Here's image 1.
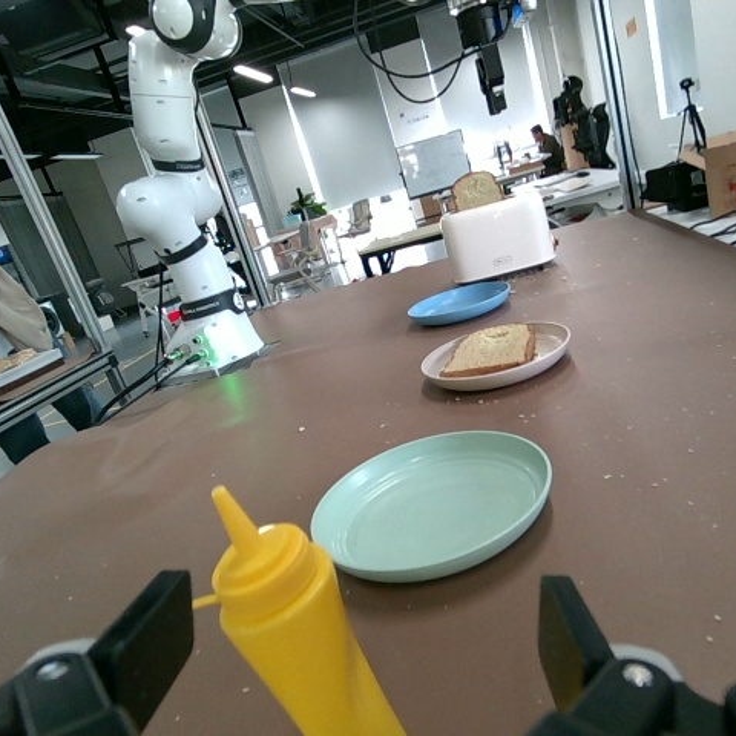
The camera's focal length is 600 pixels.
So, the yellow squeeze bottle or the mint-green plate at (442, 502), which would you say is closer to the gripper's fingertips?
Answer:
yellow squeeze bottle
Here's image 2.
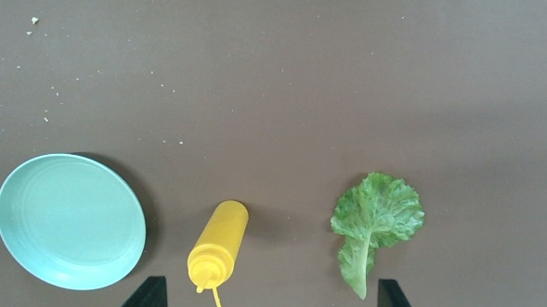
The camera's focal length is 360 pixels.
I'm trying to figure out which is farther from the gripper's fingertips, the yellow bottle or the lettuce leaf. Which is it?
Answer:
lettuce leaf
